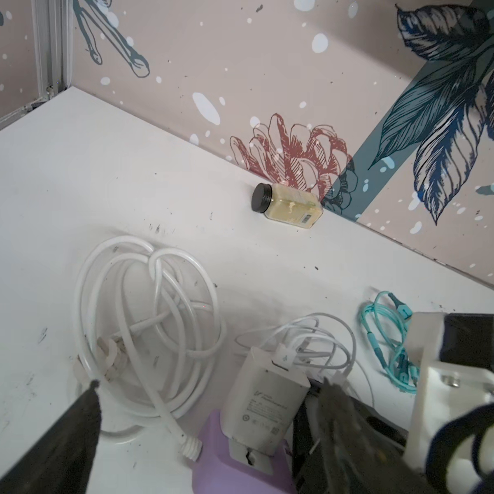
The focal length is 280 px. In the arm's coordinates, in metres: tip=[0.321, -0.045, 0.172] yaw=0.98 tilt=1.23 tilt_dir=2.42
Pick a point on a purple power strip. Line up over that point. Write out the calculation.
Purple power strip: at (220, 474)
Spot straight below the gripper: (127, 464)
Error right in the image ≈ 0.049 m
Error up in the image ≈ -0.010 m
Image right, in the arm's axes = (cos(yaw), sin(yaw)) = (cos(0.98), sin(0.98)) = (0.557, 0.830)
Image up, in the arm's axes = (-sin(yaw), cos(yaw)) = (-0.830, 0.557)
Move = error right × image right + error up × image up = 0.049 × (0.557, 0.830) + (-0.010) × (-0.830, 0.557) = (0.036, 0.035) m
New position = tip + move = (0.321, -0.045) + (0.036, 0.035) = (0.357, -0.010) m
Distance to move = √(0.036² + 0.035²) = 0.050 m
Lined up before the move (within 0.02 m)? 0.050 ≥ 0.02, so no
